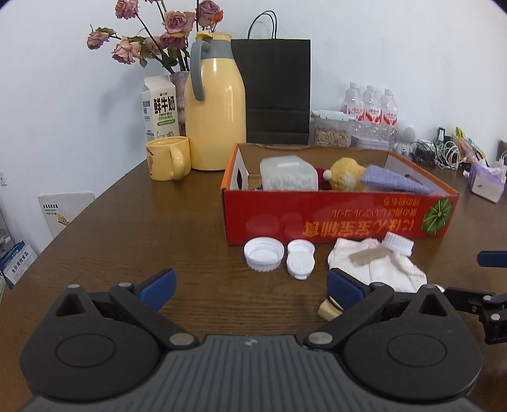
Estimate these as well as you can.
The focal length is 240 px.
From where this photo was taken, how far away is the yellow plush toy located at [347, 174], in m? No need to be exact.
roughly 0.32 meters

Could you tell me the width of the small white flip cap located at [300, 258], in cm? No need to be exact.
roughly 3 centimeters

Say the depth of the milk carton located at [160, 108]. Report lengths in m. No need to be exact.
roughly 0.51 meters

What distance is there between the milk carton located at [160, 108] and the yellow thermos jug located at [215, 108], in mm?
roughly 172 millimeters

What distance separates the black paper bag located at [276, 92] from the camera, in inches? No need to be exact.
roughly 22 inches

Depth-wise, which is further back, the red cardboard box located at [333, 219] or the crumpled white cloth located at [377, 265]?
the red cardboard box

